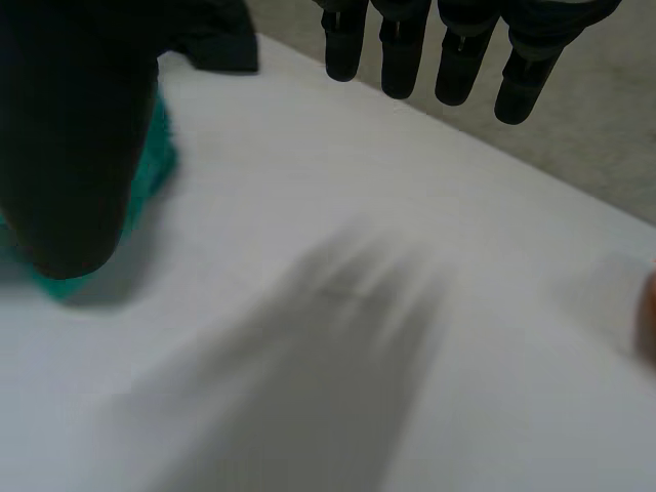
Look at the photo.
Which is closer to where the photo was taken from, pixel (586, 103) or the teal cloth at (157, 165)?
teal cloth at (157, 165)
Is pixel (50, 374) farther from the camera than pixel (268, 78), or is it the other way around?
pixel (268, 78)
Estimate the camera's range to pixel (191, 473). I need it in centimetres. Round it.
15
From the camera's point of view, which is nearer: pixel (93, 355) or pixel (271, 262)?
pixel (93, 355)
